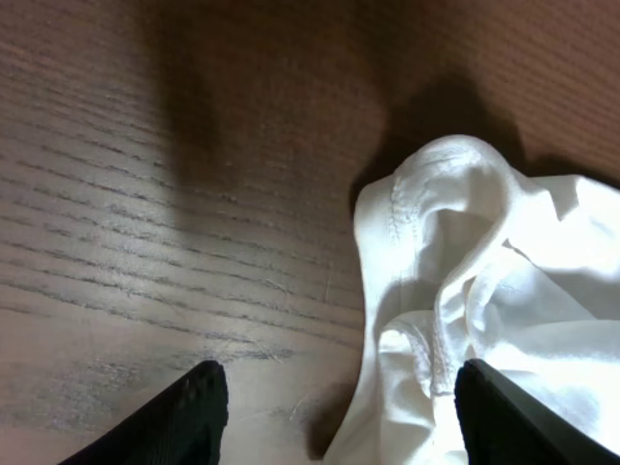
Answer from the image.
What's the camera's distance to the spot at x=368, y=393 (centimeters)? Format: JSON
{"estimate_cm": 17.5}
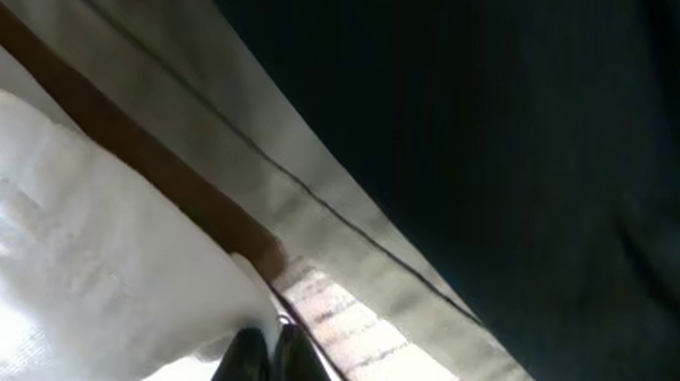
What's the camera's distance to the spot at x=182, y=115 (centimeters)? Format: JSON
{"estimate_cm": 10.0}
